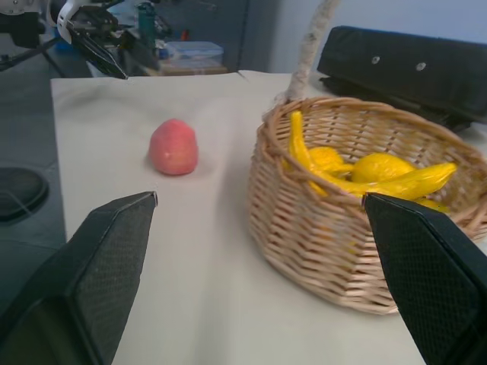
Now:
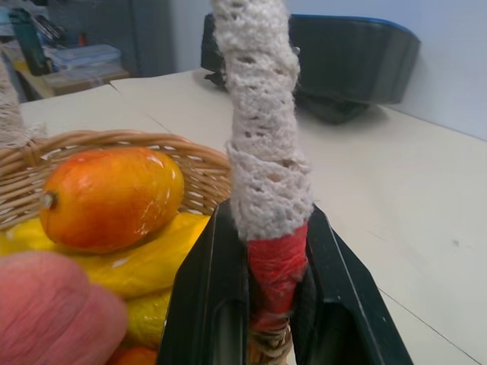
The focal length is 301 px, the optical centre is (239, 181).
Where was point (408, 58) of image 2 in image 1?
out of view
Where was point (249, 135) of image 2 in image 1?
out of view
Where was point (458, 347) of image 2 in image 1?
out of view
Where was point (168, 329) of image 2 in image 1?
on the gripper
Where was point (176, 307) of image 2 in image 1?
on the gripper
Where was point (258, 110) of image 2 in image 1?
out of view
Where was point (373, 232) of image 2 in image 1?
hidden
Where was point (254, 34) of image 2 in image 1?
out of view
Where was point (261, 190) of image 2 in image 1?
out of view
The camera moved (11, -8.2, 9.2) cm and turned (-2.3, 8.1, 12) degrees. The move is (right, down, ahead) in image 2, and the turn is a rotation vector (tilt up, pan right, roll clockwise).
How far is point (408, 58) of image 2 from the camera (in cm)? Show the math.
Match in image 1: out of view, so can't triangulate
Depth by eye ≈ 47.5 cm
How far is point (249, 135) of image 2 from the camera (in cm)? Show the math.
Match in image 1: out of view, so can't triangulate
Depth by eye ≈ 6.0 cm
